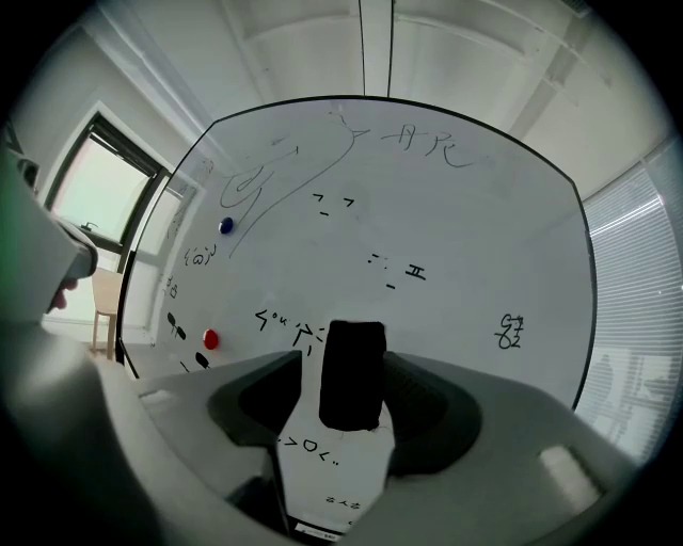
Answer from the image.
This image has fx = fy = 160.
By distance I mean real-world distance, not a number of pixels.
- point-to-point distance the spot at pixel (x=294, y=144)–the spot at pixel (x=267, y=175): 85 millimetres
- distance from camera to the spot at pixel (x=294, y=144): 256 millimetres
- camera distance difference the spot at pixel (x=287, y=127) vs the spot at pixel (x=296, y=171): 42 millimetres
